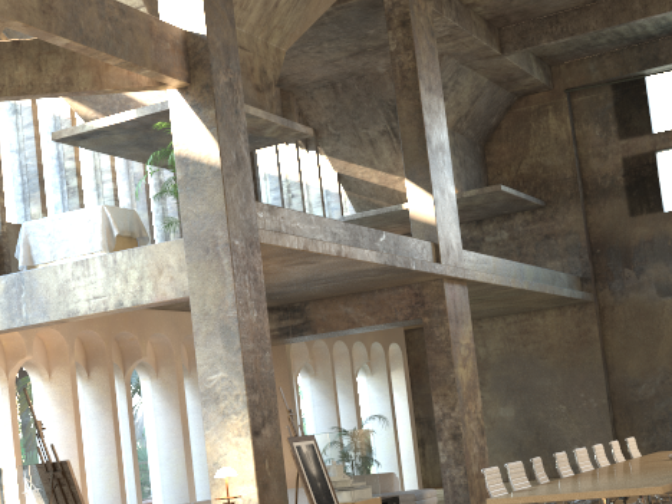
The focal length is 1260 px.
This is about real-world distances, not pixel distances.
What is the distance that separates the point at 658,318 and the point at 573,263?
7.20 ft

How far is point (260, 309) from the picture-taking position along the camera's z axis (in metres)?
14.7

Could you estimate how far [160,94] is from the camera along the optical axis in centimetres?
1783

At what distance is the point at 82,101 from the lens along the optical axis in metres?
18.3

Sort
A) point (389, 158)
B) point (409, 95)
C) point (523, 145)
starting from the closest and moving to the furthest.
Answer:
1. point (409, 95)
2. point (389, 158)
3. point (523, 145)

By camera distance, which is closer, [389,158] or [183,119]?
[183,119]

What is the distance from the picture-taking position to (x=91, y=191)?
60.9 meters

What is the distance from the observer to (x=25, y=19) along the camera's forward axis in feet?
39.2

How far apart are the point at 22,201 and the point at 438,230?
1525 inches

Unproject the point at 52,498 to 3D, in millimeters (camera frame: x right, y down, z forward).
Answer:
(-2184, 1906, 9489)

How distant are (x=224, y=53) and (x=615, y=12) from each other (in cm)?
1286

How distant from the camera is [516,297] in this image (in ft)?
85.2

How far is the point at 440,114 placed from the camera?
72.5ft

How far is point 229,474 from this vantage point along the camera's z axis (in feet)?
44.2

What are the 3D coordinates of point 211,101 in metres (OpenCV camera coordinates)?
(-1.43, -1.72, 14.52)

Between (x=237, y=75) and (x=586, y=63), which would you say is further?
(x=586, y=63)

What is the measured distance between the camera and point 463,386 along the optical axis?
68.7 ft

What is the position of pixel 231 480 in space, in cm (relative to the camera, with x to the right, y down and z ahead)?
(-117, 257, 1402)

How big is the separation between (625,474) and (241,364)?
14.1ft

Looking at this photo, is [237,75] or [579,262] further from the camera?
[579,262]

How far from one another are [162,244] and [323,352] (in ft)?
37.6

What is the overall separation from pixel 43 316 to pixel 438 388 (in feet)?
24.5

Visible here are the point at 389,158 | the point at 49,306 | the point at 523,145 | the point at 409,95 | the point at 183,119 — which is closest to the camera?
the point at 183,119
